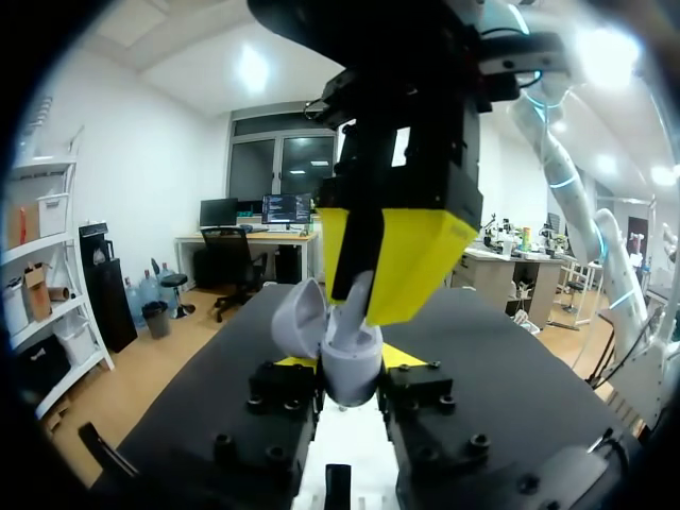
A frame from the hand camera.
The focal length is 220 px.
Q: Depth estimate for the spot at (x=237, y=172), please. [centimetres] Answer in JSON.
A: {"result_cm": 285.8}
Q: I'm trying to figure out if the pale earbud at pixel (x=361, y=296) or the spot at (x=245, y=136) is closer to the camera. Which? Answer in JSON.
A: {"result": "pale earbud at pixel (x=361, y=296)"}
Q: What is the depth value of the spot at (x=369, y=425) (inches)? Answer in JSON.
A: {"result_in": 7.9}
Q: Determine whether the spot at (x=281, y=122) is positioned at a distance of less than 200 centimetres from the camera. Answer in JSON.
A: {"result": false}
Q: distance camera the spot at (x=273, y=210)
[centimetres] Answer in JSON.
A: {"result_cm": 245.4}
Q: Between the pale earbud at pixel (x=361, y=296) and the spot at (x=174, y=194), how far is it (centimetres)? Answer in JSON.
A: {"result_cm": 291.8}
